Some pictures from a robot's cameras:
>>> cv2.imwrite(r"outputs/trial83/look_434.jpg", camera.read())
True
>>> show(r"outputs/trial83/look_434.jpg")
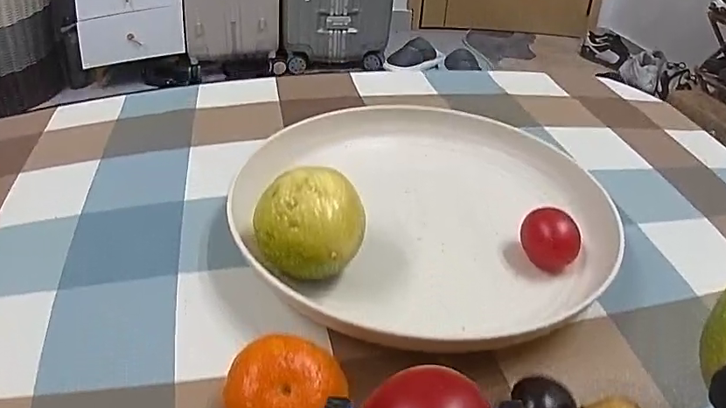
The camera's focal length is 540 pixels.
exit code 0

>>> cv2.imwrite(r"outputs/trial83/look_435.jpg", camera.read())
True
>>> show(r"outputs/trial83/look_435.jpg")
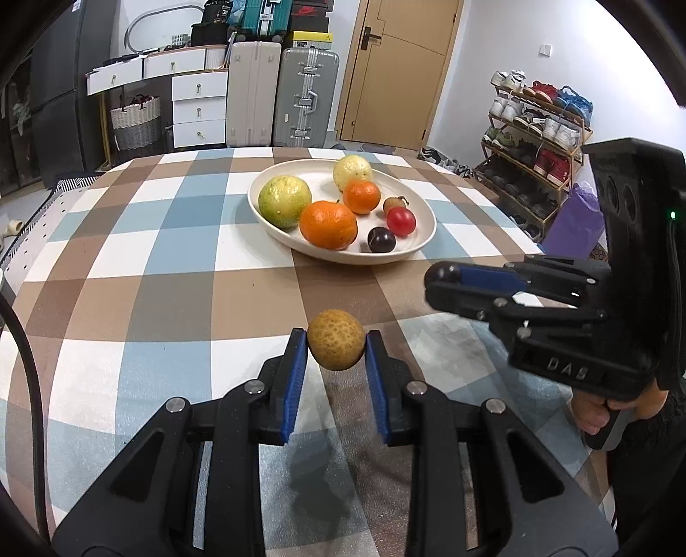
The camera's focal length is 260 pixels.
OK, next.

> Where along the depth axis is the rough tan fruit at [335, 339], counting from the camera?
10.3 centimeters
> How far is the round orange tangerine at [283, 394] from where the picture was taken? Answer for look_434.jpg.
18.4 centimeters
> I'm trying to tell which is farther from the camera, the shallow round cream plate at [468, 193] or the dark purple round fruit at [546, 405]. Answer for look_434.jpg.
The shallow round cream plate
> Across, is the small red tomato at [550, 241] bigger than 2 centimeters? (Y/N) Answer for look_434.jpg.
Y
